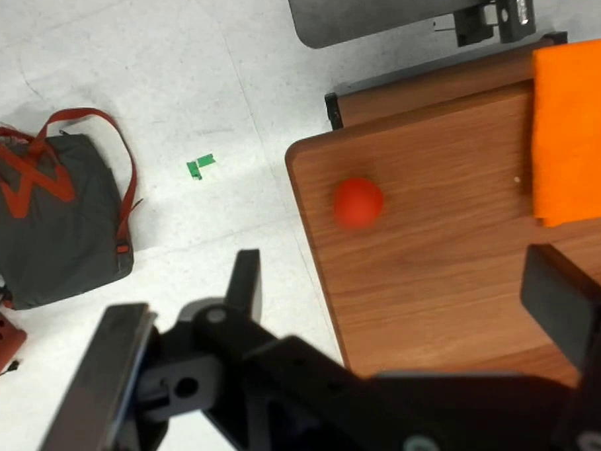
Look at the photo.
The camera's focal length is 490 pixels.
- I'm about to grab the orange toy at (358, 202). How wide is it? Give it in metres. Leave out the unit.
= 0.045
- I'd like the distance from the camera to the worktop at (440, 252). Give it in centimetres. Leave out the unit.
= 45.0
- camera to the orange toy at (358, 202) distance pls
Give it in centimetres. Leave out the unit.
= 39.7
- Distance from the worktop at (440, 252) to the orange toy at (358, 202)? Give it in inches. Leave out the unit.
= 4.2
